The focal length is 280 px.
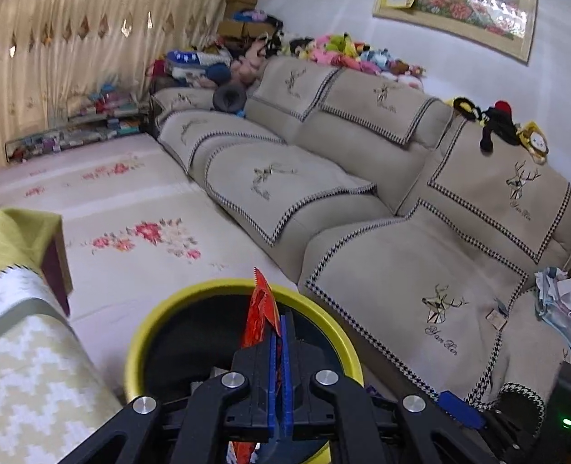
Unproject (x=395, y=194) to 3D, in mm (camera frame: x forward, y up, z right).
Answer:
(1245, 181, 520)

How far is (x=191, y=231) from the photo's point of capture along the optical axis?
1.18 metres

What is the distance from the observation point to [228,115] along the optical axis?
5.888 ft

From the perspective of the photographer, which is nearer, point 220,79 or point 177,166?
point 177,166

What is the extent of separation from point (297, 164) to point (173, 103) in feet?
3.76

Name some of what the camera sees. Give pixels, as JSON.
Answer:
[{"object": "red wrapper", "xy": [260, 317]}]

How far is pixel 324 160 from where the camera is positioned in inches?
55.68

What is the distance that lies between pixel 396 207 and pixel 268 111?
3.634 ft

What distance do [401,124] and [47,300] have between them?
142.3cm

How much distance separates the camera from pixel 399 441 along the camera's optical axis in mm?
56

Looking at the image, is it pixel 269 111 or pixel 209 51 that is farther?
pixel 209 51

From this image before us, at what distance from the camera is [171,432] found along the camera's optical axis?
0.184 feet

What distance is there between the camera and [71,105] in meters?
1.84

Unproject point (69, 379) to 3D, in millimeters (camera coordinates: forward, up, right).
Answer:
(143, -109, -165)

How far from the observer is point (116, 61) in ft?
6.21

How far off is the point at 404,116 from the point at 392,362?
1.10 metres

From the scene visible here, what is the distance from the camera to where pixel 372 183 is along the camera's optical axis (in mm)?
1285

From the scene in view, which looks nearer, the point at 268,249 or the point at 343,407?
the point at 343,407
